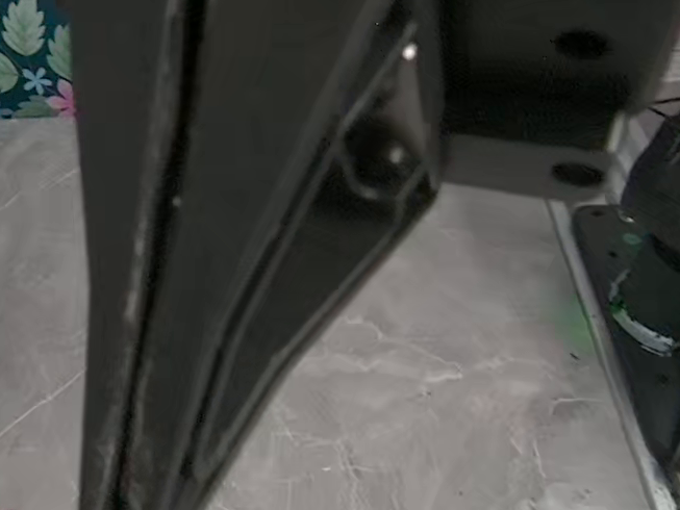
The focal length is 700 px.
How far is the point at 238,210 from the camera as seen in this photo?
0.084 m

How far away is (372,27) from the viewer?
8.1cm

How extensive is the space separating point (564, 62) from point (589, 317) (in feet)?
1.520

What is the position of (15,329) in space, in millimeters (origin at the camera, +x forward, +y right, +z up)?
(501, -254, -55)

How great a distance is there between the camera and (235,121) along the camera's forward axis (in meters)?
0.084

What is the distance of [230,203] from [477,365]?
1.481 feet

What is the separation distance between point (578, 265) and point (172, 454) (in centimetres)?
53.2

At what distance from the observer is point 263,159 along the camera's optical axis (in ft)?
0.274

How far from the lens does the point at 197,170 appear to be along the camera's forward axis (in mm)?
86

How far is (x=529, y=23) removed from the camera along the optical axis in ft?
0.356

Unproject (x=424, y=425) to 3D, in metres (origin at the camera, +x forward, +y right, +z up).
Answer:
(0.483, 0.047, -0.104)

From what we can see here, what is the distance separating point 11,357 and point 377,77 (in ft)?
1.565

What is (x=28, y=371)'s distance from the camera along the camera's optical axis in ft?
1.566

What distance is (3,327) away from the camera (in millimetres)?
500

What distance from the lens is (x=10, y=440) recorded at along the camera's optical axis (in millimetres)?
439

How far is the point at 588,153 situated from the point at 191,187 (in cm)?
6.5

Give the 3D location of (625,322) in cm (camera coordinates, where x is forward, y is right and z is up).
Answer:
(53.1, 17.4, -4.3)

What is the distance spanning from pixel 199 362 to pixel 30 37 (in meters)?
0.717
